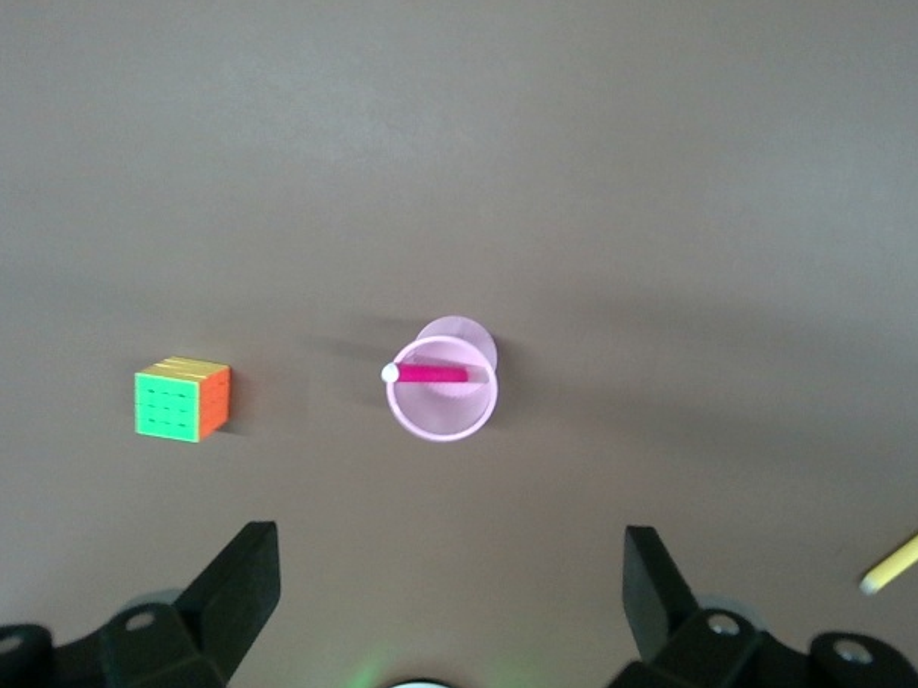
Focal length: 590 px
does the pink marker located at (396,372) fall within 400 mm of gripper tips
a: No
b: Yes
=> b
whats the distance to the pink cup located at (440,412) from the gripper fingers
a: 372 mm
b: 189 mm
c: 49 mm
d: 96 mm
=> a
